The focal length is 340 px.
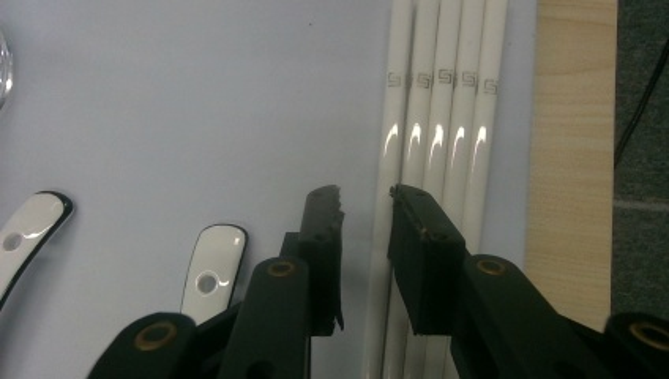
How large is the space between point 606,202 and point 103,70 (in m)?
0.21

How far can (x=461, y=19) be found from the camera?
0.12 metres

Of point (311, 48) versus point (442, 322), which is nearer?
point (442, 322)

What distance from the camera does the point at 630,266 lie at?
2.331 feet

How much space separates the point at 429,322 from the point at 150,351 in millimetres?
54

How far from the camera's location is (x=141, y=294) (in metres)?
0.13

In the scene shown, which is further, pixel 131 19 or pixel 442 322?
pixel 131 19

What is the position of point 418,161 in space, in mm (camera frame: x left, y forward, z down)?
(-28, 116, -10)

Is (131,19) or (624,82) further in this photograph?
(624,82)

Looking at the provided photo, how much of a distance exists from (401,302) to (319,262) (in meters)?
0.05

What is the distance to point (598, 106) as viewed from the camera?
13.5 centimetres

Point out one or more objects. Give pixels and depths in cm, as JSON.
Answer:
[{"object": "pale mat", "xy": [196, 95], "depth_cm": 13.3}]

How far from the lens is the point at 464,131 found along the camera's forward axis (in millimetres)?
114

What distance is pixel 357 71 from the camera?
12.7 cm

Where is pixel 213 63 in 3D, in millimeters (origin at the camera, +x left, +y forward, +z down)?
(48, 135, -50)

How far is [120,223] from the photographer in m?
0.13

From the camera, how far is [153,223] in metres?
0.13
